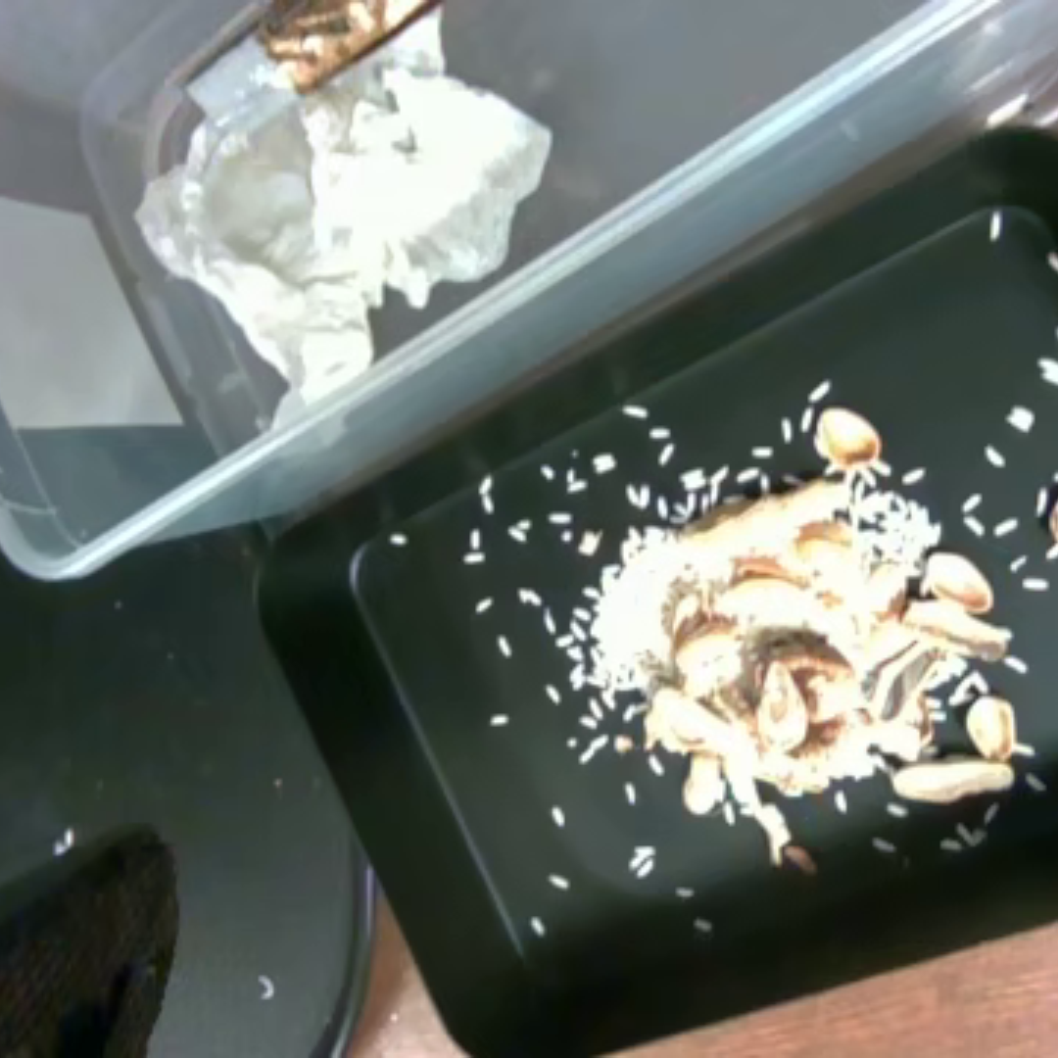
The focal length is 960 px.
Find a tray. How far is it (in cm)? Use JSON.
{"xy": [977, 277], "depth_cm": 27.1}
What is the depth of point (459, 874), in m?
0.329
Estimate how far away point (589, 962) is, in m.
0.325
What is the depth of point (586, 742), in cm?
31.8
